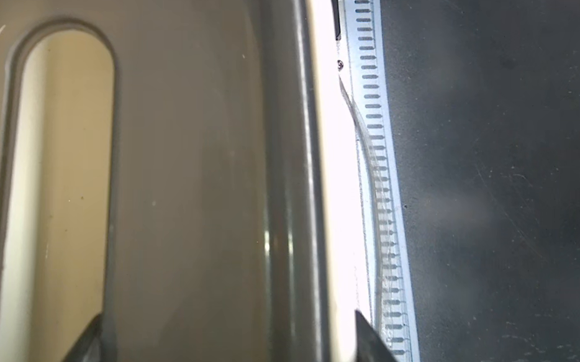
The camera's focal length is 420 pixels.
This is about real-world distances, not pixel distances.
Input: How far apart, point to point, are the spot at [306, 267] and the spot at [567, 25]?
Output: 58.5 centimeters.
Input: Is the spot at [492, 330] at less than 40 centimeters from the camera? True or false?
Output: False.
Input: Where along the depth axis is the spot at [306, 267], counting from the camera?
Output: 8.3 centimeters.
